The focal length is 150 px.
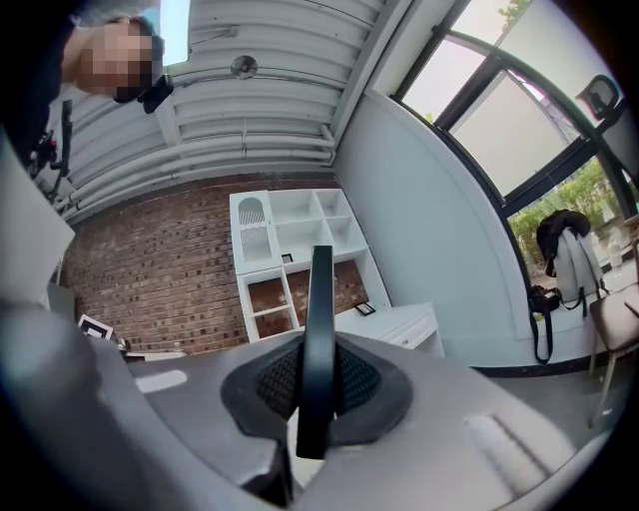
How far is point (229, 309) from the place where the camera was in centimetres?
99.4

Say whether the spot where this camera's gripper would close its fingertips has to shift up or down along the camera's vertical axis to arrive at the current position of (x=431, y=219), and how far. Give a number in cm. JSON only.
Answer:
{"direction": "up", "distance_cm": 30.6}

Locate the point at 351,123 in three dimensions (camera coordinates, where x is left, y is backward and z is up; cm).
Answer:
(-36.3, -139.5, 150.9)

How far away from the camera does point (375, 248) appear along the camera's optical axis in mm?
1541

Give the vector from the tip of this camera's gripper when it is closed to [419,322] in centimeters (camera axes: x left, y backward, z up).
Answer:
(-52.8, -56.0, -30.8)

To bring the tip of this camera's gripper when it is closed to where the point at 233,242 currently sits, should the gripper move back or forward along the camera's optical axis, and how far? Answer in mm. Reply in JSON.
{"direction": "forward", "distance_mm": 783}

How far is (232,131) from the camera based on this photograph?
1233 millimetres

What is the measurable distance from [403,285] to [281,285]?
1089 millimetres

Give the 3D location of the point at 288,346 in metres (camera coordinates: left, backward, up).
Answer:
(0.020, -0.085, -0.058)

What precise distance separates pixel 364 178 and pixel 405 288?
1.186 meters

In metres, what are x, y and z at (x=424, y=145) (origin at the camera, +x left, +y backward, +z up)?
(-0.749, -0.812, 0.783)

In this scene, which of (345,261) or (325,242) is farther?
(345,261)

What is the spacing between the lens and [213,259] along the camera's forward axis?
1.085 m

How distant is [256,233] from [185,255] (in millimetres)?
718

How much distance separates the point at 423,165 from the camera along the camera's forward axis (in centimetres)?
87.4

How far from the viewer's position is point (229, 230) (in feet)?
4.003

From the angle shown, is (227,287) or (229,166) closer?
(227,287)

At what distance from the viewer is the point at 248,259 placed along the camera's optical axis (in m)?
0.885

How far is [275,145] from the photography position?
1.359 metres

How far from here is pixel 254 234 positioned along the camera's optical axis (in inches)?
37.76

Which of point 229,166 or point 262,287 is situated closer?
point 262,287

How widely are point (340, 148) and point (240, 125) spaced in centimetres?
123.3

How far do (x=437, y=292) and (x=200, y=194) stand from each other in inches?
91.97

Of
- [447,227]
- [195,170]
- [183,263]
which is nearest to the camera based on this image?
[447,227]

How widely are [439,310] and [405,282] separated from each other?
0.379 m

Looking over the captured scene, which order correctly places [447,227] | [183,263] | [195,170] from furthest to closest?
[195,170]
[183,263]
[447,227]

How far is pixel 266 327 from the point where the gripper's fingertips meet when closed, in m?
1.126
